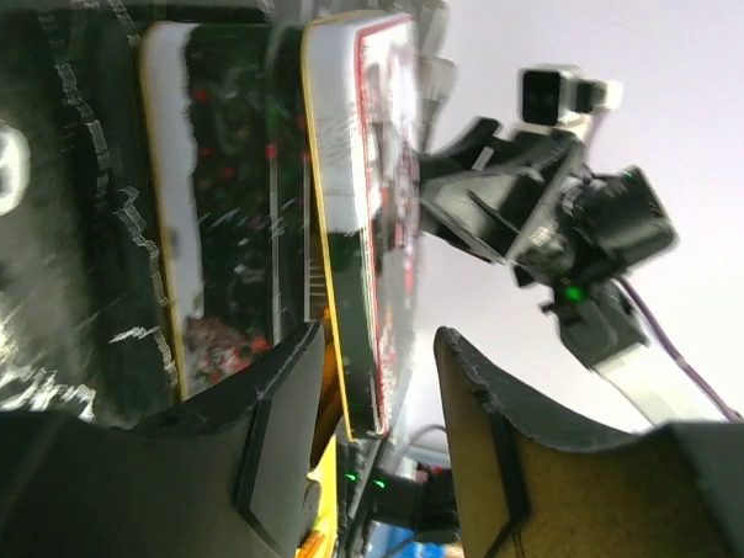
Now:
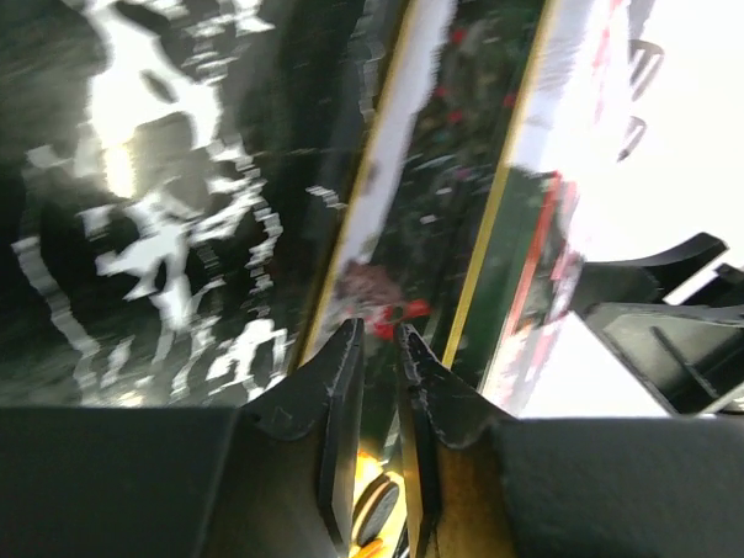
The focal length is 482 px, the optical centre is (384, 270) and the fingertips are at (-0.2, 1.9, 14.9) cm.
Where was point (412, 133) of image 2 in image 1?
[194, 195]
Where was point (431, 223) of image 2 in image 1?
[243, 272]
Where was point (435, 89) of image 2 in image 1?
[198, 150]
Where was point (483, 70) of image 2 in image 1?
[236, 125]
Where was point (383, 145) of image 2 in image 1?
[173, 211]
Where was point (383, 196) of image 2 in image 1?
[193, 256]
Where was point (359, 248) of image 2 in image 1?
[191, 305]
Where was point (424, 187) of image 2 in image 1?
[225, 242]
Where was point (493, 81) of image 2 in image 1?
[249, 134]
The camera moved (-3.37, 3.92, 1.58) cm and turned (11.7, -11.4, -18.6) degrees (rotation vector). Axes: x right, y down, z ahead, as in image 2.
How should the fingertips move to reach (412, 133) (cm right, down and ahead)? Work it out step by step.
In image 1: (194, 195)
Lens distortion: small
Without the rotation = (194, 195) rotated by (-11.7, 11.4, 18.6) degrees = (315, 256)
Shift in y = 256 - 133 = 123 px
Pixels from centre = 256 - 270 = -14 px
Depth = (focal length * move down - pixels from centre * move ahead) / shift = (482 * 3.92 - (-14) * 1.58) / 123 = (1889.44 - (-22.12)) / 123 = 1911.56 / 123 = 15.5 cm
Right of the camera = (x - centre x) * depth / focal length = (412 - 384) * 15.5 / 482 = 0.9 cm
Down from the camera = (y - centre y) * depth / focal length = (133 - 270) * 15.5 / 482 = -4.4 cm
Offset = (right, down, depth) - fingertips = (0.9, -4.4, 15.5) - (-0.2, 1.9, 14.9) = (1.1, -6.3, 0.6) cm
Between the fingers? no
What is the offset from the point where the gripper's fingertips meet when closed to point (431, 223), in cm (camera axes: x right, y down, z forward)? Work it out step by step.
In image 1: (243, 272)
Lens distortion: small
Without the rotation = (243, 272) rotated by (-11.7, 11.4, 18.6) degrees = (331, 339)
Shift in y = 339 - 223 = 116 px
Pixels from centre = 339 - 270 = 69 px
Depth = (focal length * move down - pixels from centre * move ahead) / shift = (482 * 3.92 - 69 * 1.58) / 116 = (1889.44 - 109.02) / 116 = 1780.42 / 116 = 15.3 cm
Right of the camera = (x - centre x) * depth / focal length = (431 - 384) * 15.3 / 482 = 1.5 cm
Down from the camera = (y - centre y) * depth / focal length = (223 - 270) * 15.3 / 482 = -1.5 cm
Offset = (right, down, depth) - fingertips = (1.5, -1.5, 15.3) - (-0.2, 1.9, 14.9) = (1.7, -3.4, 0.4) cm
Between the fingers? no
